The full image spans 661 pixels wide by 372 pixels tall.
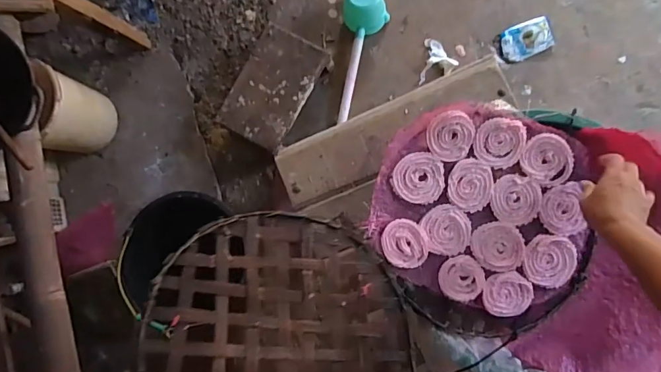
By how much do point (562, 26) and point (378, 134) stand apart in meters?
0.667

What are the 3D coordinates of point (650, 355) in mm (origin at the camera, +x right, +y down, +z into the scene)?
(479, 253, 604)

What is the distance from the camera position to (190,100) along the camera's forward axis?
1.421 m

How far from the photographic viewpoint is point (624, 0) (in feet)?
3.751

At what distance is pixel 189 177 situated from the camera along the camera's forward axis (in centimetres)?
139.2

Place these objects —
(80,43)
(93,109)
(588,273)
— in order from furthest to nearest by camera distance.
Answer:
1. (80,43)
2. (93,109)
3. (588,273)

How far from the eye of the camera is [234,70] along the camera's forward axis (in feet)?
4.586

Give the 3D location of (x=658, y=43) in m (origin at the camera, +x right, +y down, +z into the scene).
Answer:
(0.876, -0.379, 1.117)

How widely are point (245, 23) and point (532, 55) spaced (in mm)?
860

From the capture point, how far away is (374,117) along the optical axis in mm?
934

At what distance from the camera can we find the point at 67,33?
154.5 cm

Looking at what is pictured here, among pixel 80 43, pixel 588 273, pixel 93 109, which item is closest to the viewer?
pixel 588 273

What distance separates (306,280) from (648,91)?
1103mm

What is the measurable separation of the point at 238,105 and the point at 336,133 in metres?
0.416

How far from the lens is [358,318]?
61.4cm

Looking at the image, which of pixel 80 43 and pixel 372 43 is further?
pixel 80 43

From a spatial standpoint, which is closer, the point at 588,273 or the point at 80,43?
the point at 588,273

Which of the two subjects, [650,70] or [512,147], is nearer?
[512,147]

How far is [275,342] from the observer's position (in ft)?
1.820

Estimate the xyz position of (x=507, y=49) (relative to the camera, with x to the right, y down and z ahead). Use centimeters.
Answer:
(49.9, -38.1, 120.1)

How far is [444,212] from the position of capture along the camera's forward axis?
69.2 centimetres

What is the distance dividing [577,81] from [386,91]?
1.721ft

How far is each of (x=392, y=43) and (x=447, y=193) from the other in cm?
72.5
